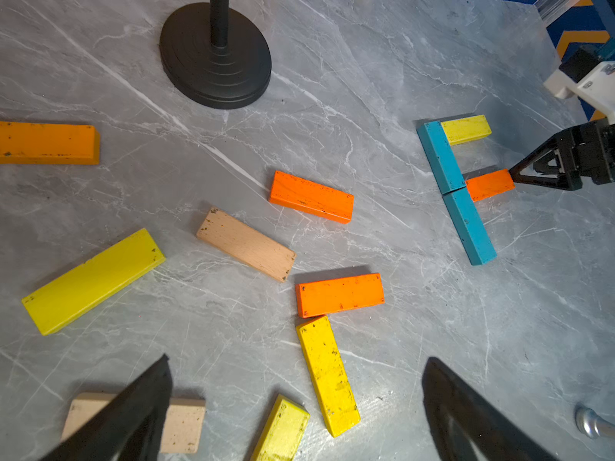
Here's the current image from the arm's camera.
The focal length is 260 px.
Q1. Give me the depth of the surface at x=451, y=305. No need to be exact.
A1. Close to 31 cm.

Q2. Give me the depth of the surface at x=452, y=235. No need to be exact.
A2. Close to 33 cm.

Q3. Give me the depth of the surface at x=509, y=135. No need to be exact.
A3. Close to 42 cm.

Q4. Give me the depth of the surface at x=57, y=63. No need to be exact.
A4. Close to 23 cm.

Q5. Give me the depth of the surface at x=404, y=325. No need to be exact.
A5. Close to 29 cm.

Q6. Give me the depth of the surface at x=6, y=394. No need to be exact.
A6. Close to 17 cm.

